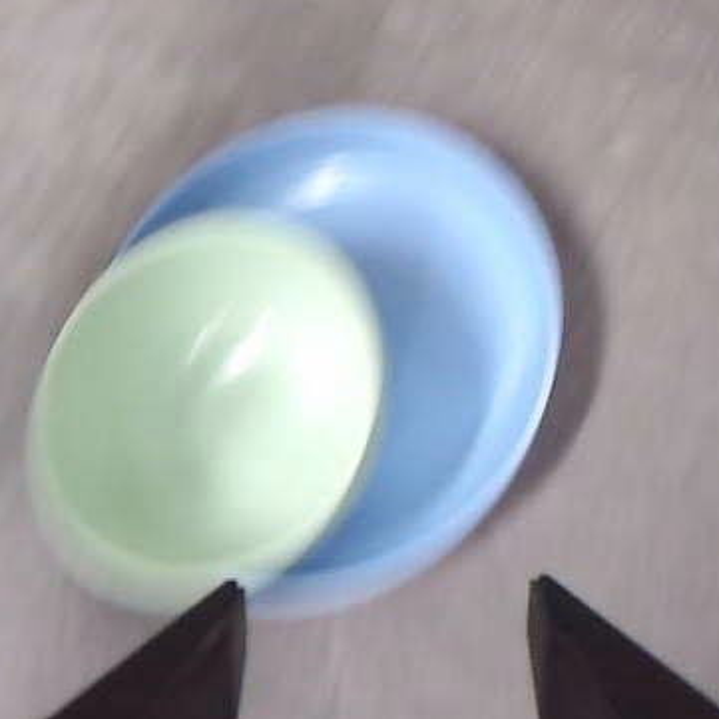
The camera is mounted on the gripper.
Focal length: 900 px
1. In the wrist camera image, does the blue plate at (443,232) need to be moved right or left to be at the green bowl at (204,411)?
left
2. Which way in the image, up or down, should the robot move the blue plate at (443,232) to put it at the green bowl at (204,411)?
down
